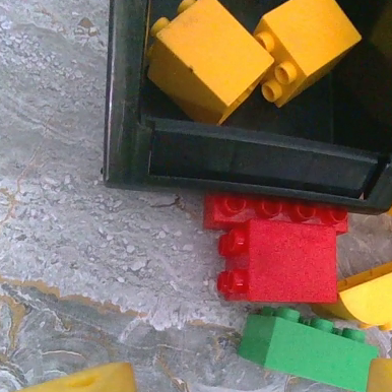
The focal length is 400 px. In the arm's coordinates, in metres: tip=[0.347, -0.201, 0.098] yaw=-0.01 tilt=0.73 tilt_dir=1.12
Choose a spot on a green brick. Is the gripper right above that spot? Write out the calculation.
Green brick: pixel (308, 351)
Spot straight below the gripper: (180, 353)
Gap right in the picture: about 0.043 m
Gap up in the picture: about 0.001 m
Picture right, in the arm's axes = (cos(yaw), sin(yaw)) = (cos(-0.01), sin(-0.01)) = (1.000, -0.010)
Picture up, in the arm's axes = (-sin(yaw), cos(yaw)) = (0.010, 1.000)
Move = gap right * picture right + gap up * picture up = 0.043 * (1.000, -0.010) + 0.001 * (0.010, 1.000) = (0.043, 0.001) m
Target = tip + move = (0.347, -0.201) + (0.043, 0.001) = (0.390, -0.200) m
Length of the move = sqrt(0.043^2 + 0.001^2) = 0.043 m
Lined up (within 0.02 m)? 0.043 >= 0.02, so no
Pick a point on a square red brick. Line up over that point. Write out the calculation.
Square red brick: pixel (284, 262)
Spot straight below the gripper: (180, 353)
Gap right in the picture: about 0.034 m
Gap up in the picture: about 0.036 m
Picture right, in the arm's axes = (cos(yaw), sin(yaw)) = (cos(-0.01), sin(-0.01)) = (1.000, -0.010)
Picture up, in the arm's axes = (-sin(yaw), cos(yaw)) = (0.010, 1.000)
Move = gap right * picture right + gap up * picture up = 0.034 * (1.000, -0.010) + 0.036 * (0.010, 1.000) = (0.034, 0.036) m
Target = tip + move = (0.347, -0.201) + (0.034, 0.036) = (0.381, -0.165) m
Length of the move = sqrt(0.034^2 + 0.036^2) = 0.050 m
Lined up before the move (within 0.02 m)? 0.050 >= 0.02, so no
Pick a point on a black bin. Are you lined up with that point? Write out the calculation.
Black bin: pixel (249, 156)
Spot straight below the gripper: (180, 353)
Gap right in the picture: about 0.015 m
Gap up in the picture: about 0.073 m
Picture right, in the arm's axes = (cos(yaw), sin(yaw)) = (cos(-0.01), sin(-0.01)) = (1.000, -0.010)
Picture up, in the arm's axes = (-sin(yaw), cos(yaw)) = (0.010, 1.000)
Move = gap right * picture right + gap up * picture up = 0.015 * (1.000, -0.010) + 0.073 * (0.010, 1.000) = (0.016, 0.073) m
Target = tip + move = (0.347, -0.201) + (0.016, 0.073) = (0.363, -0.128) m
Length of the move = sqrt(0.016^2 + 0.073^2) = 0.075 m
Lined up (within 0.02 m)? 0.075 >= 0.02, so no
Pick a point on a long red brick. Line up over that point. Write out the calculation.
Long red brick: pixel (274, 209)
Spot straight below the gripper: (180, 353)
Gap right in the picture: about 0.032 m
Gap up in the picture: about 0.059 m
Picture right, in the arm's axes = (cos(yaw), sin(yaw)) = (cos(-0.01), sin(-0.01)) = (1.000, -0.010)
Picture up, in the arm's axes = (-sin(yaw), cos(yaw)) = (0.010, 1.000)
Move = gap right * picture right + gap up * picture up = 0.032 * (1.000, -0.010) + 0.059 * (0.010, 1.000) = (0.033, 0.059) m
Target = tip + move = (0.347, -0.201) + (0.033, 0.059) = (0.380, -0.142) m
Length of the move = sqrt(0.033^2 + 0.059^2) = 0.068 m
Lined up before the move (within 0.02 m)? 0.068 >= 0.02, so no
